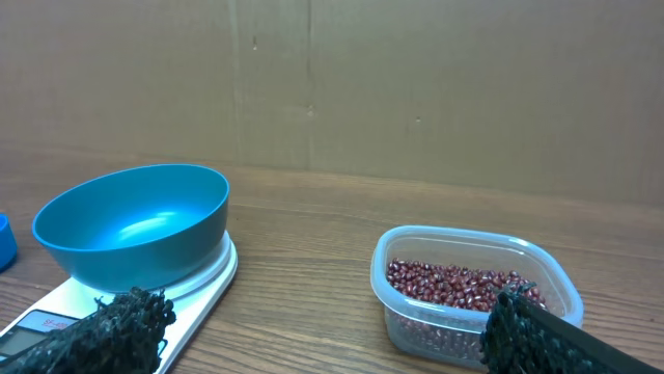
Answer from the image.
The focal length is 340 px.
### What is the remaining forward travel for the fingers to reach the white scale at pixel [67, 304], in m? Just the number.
0.159

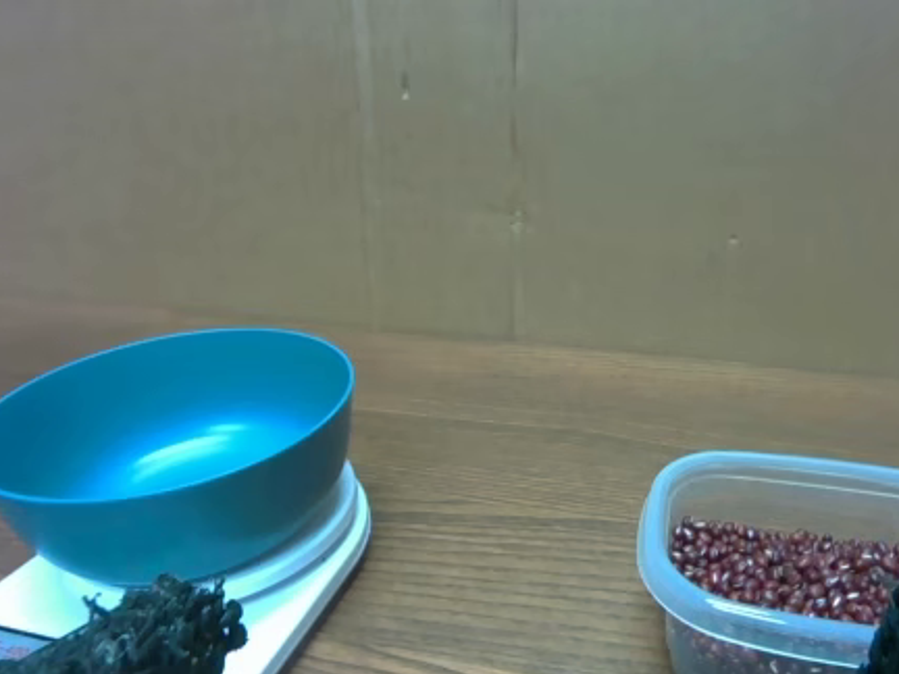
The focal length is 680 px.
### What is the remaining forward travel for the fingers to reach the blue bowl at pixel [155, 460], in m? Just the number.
0.247

